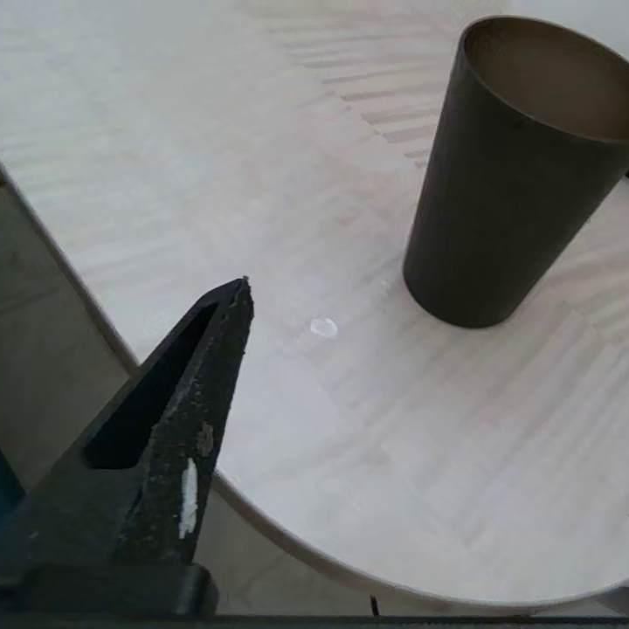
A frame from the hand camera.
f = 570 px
Sliding the camera sideways to centre the dark tapered cup, which way should it move, right or left?
Answer: right
If the camera pans right, will the dark tapered cup drift toward the middle of the frame?
Answer: yes
